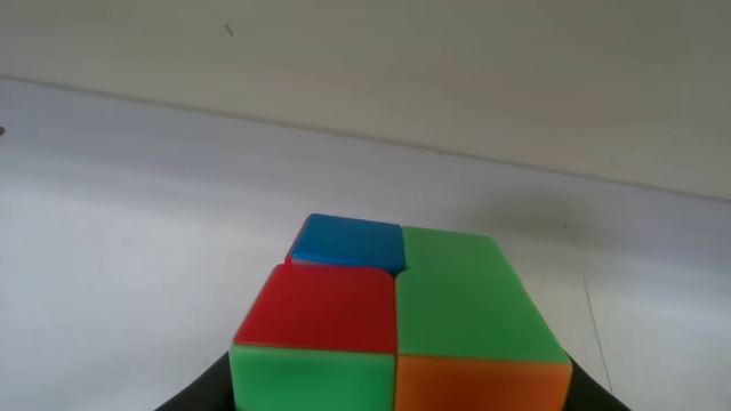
* **depth of the shelf at (138, 194) (centimeters):** 18
* **point (177, 373) distance from lens (centimeters):** 14
* **more distant: point (608, 154) or point (448, 30):** point (608, 154)
* **estimated depth of point (616, 67) (centimeters):** 18
* **point (203, 199) camera distance (centimeters):** 18
* **point (30, 18) range from camera (centimeters):** 19
